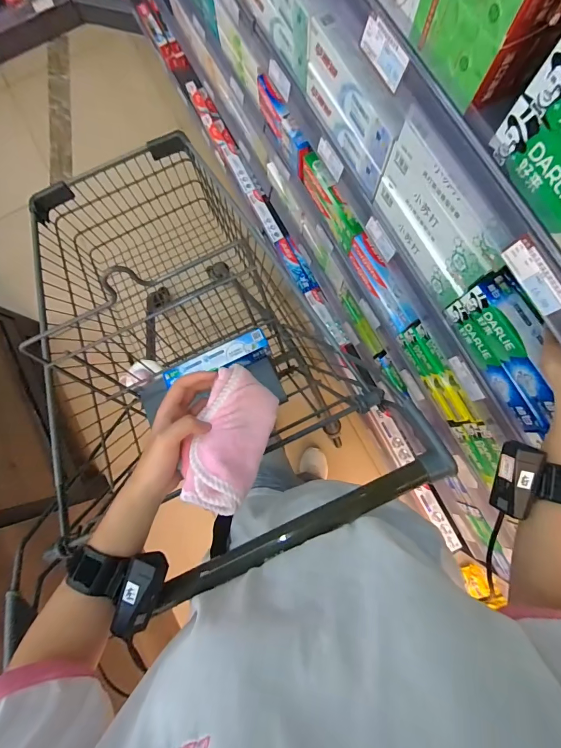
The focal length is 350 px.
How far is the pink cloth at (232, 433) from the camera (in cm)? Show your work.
Opposite edges: (250, 372), (194, 505)
Real span ≈ 15.4 cm
Span in pixels = √((250 − 194)² + (505 − 372)²) = 144 px
Distance from the camera = focal length × real span / span in pixels = 350 × 15.4 / 144 = 37.4 cm
